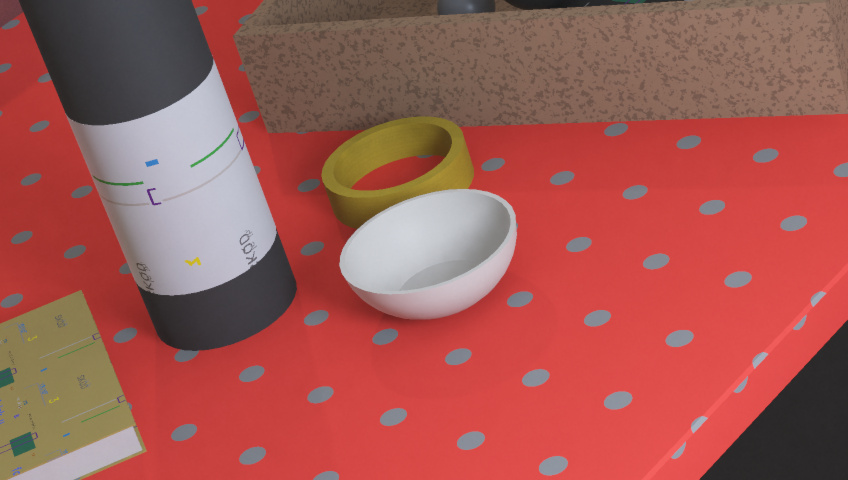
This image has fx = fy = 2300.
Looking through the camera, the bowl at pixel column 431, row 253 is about 1.33 m away.
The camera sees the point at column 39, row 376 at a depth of 1.32 m.
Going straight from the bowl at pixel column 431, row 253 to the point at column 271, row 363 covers 0.12 m.
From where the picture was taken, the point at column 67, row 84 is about 1.25 m away.
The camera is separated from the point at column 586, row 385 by 1.20 m.
